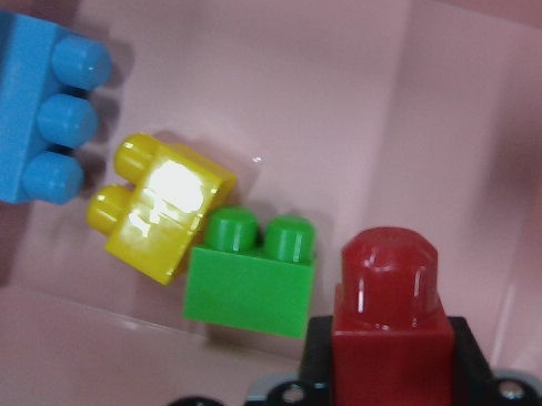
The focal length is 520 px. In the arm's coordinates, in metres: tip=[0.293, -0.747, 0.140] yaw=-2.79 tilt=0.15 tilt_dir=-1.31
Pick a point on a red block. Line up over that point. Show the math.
Red block: pixel (392, 334)
Where the gripper would land: (387, 348)
Offset right in the image ≈ -0.001 m
Offset up in the image ≈ 0.013 m
Image right, in the arm's axes = (cos(yaw), sin(yaw)) = (cos(-2.79), sin(-2.79)) = (-0.939, -0.344)
Image up, in the arm's axes = (-sin(yaw), cos(yaw)) = (0.344, -0.939)
Move = offset right × image right + offset up × image up = -0.001 × (-0.939, -0.344) + 0.013 × (0.344, -0.939) = (0.005, -0.012) m
New position = tip + move = (0.293, -0.747) + (0.005, -0.012) = (0.298, -0.759) m
Length of the move = √(0.005² + (-0.012)²) = 0.013 m
Already lined up (within 0.02 m)? 0.013 < 0.02, so yes
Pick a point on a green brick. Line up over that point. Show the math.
Green brick: pixel (249, 284)
Where the gripper would land: (387, 348)
Offset right in the image ≈ -0.062 m
Offset up in the image ≈ 0.002 m
Image right, in the arm's axes = (cos(yaw), sin(yaw)) = (cos(-2.79), sin(-2.79)) = (-0.939, -0.344)
Image up, in the arm's axes = (-sin(yaw), cos(yaw)) = (0.344, -0.939)
Move = offset right × image right + offset up × image up = -0.062 × (-0.939, -0.344) + 0.002 × (0.344, -0.939) = (0.059, 0.019) m
New position = tip + move = (0.293, -0.747) + (0.059, 0.019) = (0.352, -0.728) m
Length of the move = √(0.059² + 0.019²) = 0.062 m
Already lined up (within 0.02 m)? 0.062 ≥ 0.02, so no
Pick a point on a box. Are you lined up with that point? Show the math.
Box: pixel (453, 68)
Where the gripper would land: (387, 348)
Offset right in the image ≈ 0.050 m
Offset up in the image ≈ 0.116 m
Image right, in the arm's axes = (cos(yaw), sin(yaw)) = (cos(-2.79), sin(-2.79)) = (-0.939, -0.344)
Image up, in the arm's axes = (-sin(yaw), cos(yaw)) = (0.344, -0.939)
Move = offset right × image right + offset up × image up = 0.050 × (-0.939, -0.344) + 0.116 × (0.344, -0.939) = (-0.007, -0.126) m
New position = tip + move = (0.293, -0.747) + (-0.007, -0.126) = (0.286, -0.873) m
Length of the move = √((-0.007)² + (-0.126)²) = 0.126 m
Lined up (within 0.02 m)? 0.126 ≥ 0.02, so no
